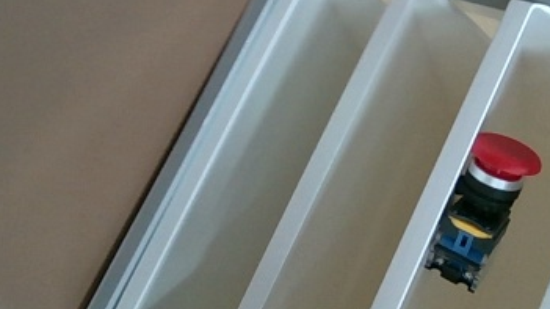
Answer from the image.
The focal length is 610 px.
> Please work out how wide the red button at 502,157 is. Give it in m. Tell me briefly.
A grasp on the red button at 502,157 requires a jaw opening of about 0.03 meters.
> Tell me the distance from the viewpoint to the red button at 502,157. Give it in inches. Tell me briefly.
From the viewpoint of this photo, the red button at 502,157 is 12 inches away.
